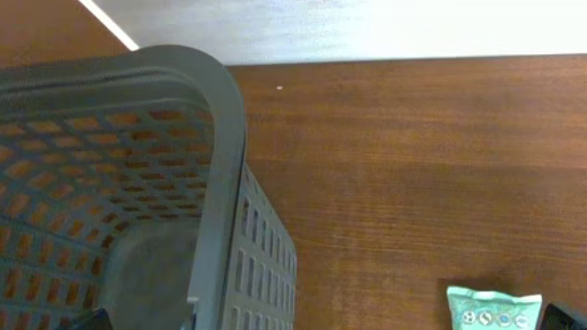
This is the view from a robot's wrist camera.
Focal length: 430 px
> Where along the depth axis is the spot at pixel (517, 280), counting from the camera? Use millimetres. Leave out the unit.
412
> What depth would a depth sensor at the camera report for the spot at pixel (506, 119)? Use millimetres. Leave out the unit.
486
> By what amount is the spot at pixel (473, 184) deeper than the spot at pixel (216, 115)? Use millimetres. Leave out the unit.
228
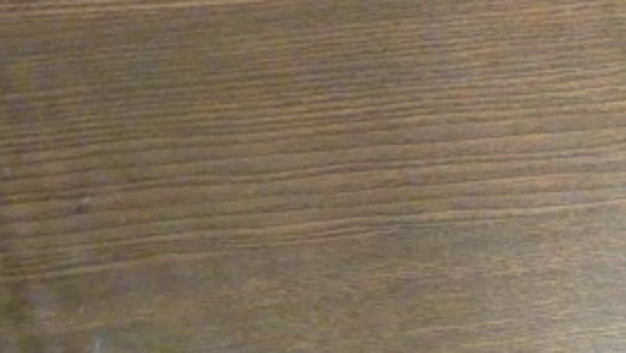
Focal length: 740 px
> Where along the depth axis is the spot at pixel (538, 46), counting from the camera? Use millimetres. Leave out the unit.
310
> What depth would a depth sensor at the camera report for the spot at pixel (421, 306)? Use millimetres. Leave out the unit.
320
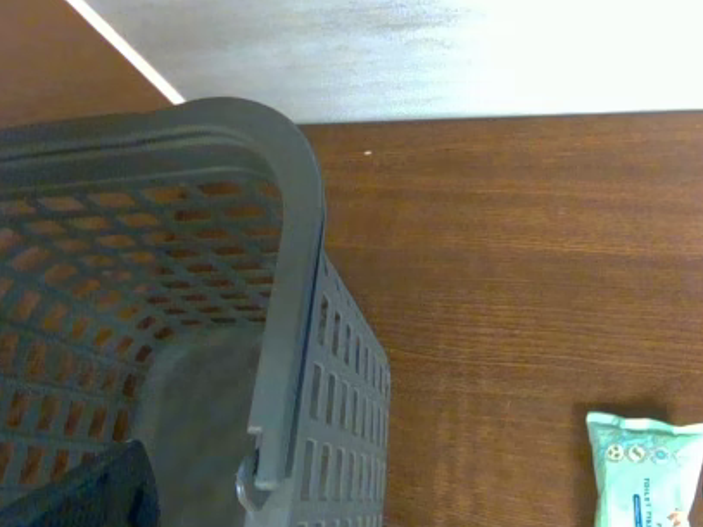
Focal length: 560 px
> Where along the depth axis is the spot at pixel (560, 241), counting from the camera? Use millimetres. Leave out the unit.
487
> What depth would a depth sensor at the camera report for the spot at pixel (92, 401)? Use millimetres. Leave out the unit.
488
